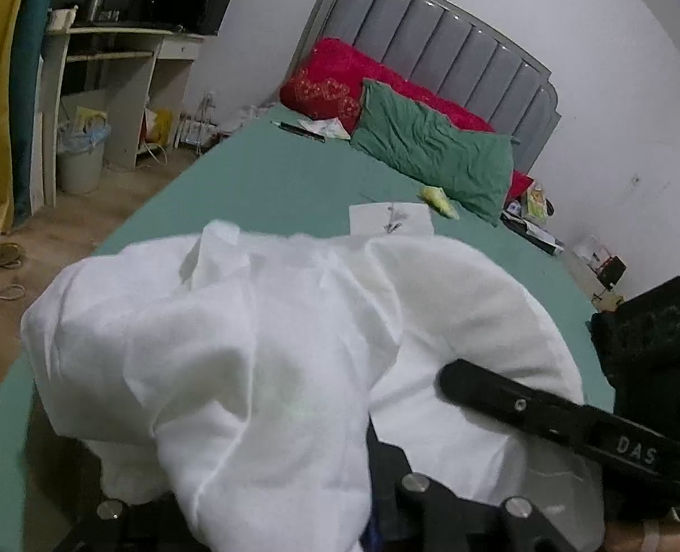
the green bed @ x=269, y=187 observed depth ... 632 mm
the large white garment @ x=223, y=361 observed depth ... 71 mm
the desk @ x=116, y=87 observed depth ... 1161 mm
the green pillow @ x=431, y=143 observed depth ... 1214 mm
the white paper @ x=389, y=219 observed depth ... 254 mm
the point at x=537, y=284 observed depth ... 949 mm
